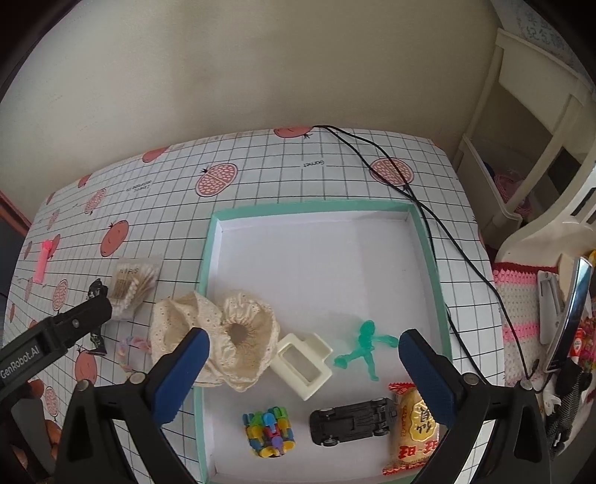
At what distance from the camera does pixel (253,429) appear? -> 0.145 m.
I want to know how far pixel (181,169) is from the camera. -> 0.331 m.
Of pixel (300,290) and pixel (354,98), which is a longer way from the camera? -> Pixel (354,98).
